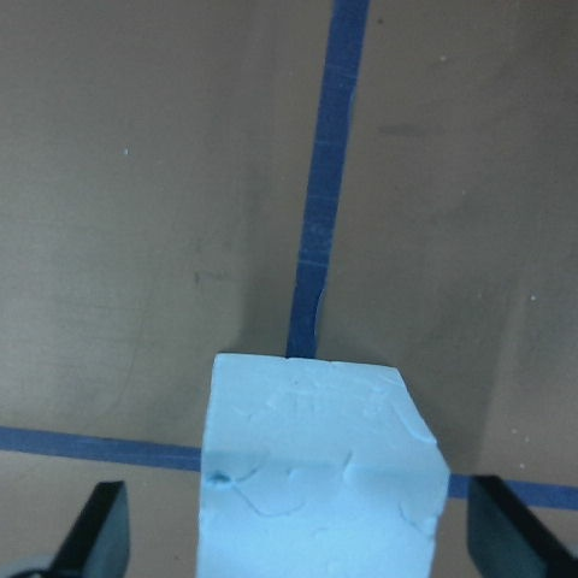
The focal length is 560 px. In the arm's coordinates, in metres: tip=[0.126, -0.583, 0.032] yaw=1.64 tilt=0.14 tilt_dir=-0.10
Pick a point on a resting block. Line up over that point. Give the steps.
Resting block: pixel (326, 472)
Where the gripper would land: (294, 492)
Offset right in the picture ≈ 0.006 m
Offset up in the picture ≈ 0.021 m
Picture right, in the arm's axes = (cos(yaw), sin(yaw)) = (cos(1.64), sin(1.64)) = (-0.069, 0.998)
Picture up, in the arm's axes = (-sin(yaw), cos(yaw)) = (-0.998, -0.069)
Move = offset right × picture right + offset up × picture up = 0.006 × (-0.069, 0.998) + 0.021 × (-0.998, -0.069) = (-0.021, 0.005) m
New position = tip + move = (0.126, -0.583) + (-0.021, 0.005) = (0.105, -0.578) m
Length of the move = √((-0.021)² + 0.005²) = 0.022 m
Lined up already (within 0.02 m)? 0.022 ≥ 0.02, so no
